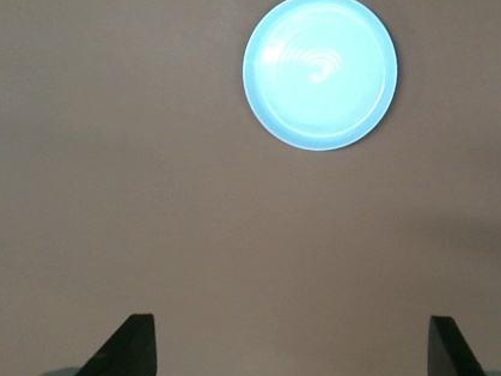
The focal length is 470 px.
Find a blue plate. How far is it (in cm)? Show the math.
Pixel: (319, 70)
Endpoints: (247, 42), (393, 100)
Size in pixels = √((393 − 247)² + (100 − 42)²) = 157 px
Actual size ≈ 18.8 cm
Distance from the camera = focal length × actual size / size in pixels = 470 × 18.8 / 157 = 56.3 cm
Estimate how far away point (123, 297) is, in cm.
65.2
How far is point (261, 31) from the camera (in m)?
0.56
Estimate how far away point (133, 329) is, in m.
0.14
